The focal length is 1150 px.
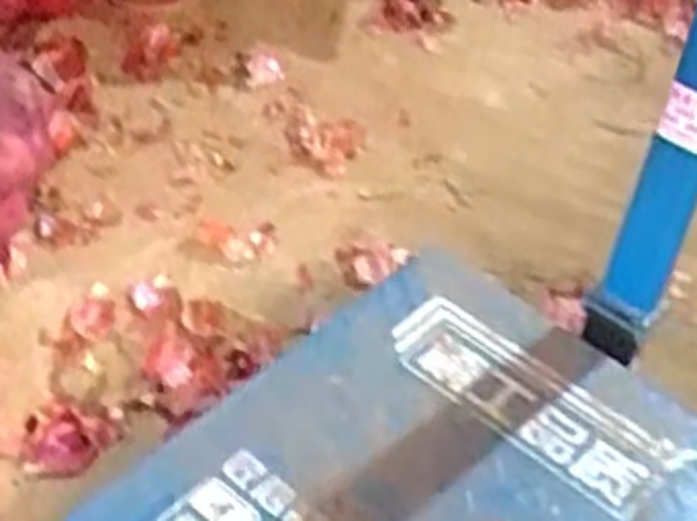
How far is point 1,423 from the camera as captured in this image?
46.89 inches

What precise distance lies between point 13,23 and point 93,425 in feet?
2.864

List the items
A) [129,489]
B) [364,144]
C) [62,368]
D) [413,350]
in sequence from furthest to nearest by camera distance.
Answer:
[364,144] > [62,368] > [413,350] > [129,489]

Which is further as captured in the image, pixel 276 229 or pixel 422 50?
pixel 422 50

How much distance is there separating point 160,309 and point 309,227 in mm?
242

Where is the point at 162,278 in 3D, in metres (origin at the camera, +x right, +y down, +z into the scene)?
(-0.224, 0.022, 1.377)

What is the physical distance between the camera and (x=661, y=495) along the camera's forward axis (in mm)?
1051

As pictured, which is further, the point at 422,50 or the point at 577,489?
the point at 422,50

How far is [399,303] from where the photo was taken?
1.207 metres

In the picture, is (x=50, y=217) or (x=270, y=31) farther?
(x=270, y=31)

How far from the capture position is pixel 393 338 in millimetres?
1176

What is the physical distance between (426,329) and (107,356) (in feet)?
1.218

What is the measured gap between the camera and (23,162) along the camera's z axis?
1348 mm

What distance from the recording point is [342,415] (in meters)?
1.111

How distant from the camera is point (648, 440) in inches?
42.94

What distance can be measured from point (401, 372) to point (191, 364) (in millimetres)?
272

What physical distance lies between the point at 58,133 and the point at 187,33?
0.496 m

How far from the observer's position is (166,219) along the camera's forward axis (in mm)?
1494

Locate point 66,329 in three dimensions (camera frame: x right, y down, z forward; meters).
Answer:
(-0.327, 0.081, 1.321)

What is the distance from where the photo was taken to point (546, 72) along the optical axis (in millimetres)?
1884

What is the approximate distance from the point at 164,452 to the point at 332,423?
162mm

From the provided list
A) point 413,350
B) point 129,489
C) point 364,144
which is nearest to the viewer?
point 129,489

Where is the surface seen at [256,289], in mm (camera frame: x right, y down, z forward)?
(-111, 35, 1395)
